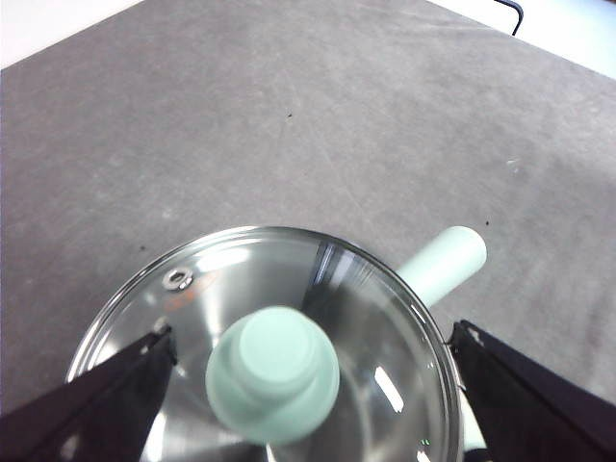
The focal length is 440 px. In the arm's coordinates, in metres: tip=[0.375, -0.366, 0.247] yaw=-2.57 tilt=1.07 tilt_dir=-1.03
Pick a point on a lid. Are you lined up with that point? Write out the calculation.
Lid: pixel (252, 270)
Spot straight below the gripper: (313, 384)
Offset right in the image ≈ -0.028 m
Offset up in the image ≈ 0.069 m
Image right, in the arm's axes = (cos(yaw), sin(yaw)) = (cos(-2.57), sin(-2.57)) = (-0.841, -0.541)
Image up, in the arm's axes = (-sin(yaw), cos(yaw)) = (0.541, -0.841)
Move = offset right * image right + offset up * image up = -0.028 * (-0.841, -0.541) + 0.069 * (0.541, -0.841) = (0.061, -0.043) m
New position = tip + move = (0.375, -0.366) + (0.061, -0.043) = (0.436, -0.409) m
Distance to move = sqrt(0.061^2 + (-0.043)^2) = 0.075 m
Lined up (within 0.02 m)? 0.075 >= 0.02, so no
